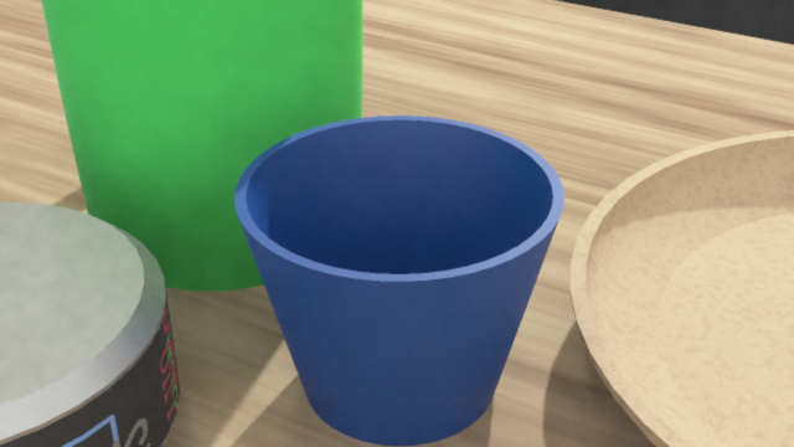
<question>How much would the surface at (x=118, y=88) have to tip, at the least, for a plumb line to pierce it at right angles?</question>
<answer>About 89 deg</answer>
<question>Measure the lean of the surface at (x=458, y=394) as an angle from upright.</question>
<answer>About 13 deg</answer>
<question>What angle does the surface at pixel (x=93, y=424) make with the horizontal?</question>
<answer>About 90 deg</answer>
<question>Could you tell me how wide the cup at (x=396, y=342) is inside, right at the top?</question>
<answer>About 6.3 centimeters</answer>
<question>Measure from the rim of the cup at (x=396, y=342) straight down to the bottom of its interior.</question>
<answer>About 4.4 centimeters</answer>
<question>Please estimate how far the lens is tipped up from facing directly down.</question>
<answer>About 58 deg</answer>
